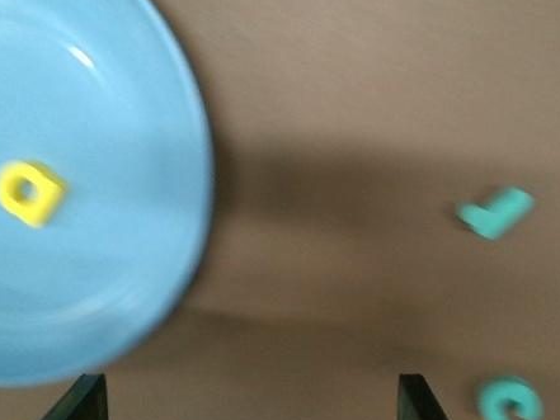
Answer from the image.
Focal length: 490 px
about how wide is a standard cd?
about 12 centimetres

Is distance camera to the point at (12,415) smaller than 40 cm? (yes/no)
Yes.

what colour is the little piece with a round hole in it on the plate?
bright yellow

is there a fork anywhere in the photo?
no, there's no fork in view.

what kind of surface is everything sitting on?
it's all on a plain brown surface.

